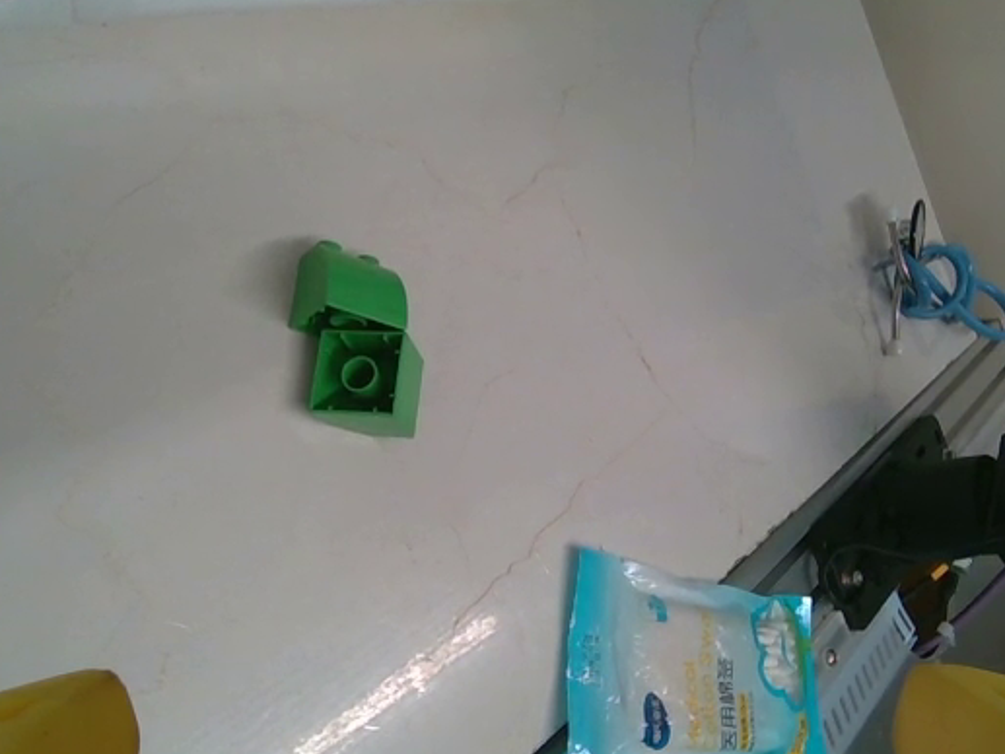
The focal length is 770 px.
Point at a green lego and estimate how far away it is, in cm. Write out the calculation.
Location: (368, 372)
Edge pixels: (314, 375), (418, 387)
Size in the image = √((418 - 314)² + (387 - 375)²) = 105 px
Actual size ≈ 3.7 cm
Distance = focal length · actual size / size in the image = 770 · 3.7 / 105 = 27.1 cm
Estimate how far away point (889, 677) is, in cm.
48.9
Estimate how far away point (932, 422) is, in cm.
56.8
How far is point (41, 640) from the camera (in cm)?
21.4
